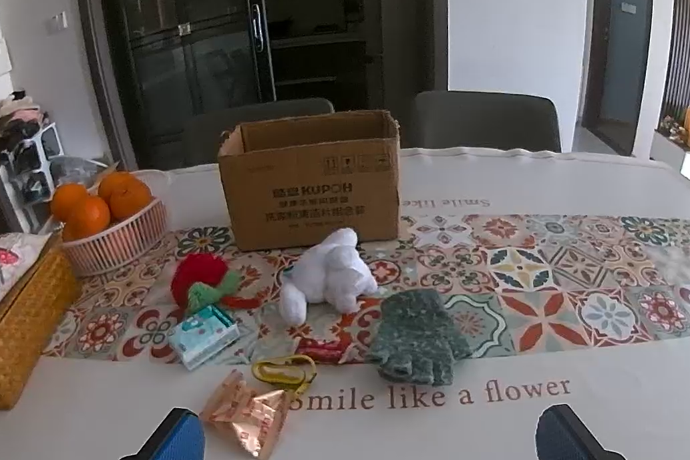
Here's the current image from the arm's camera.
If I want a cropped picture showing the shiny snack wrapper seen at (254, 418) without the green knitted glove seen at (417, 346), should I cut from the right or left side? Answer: Right
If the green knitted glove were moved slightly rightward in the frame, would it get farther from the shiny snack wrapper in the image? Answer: Yes
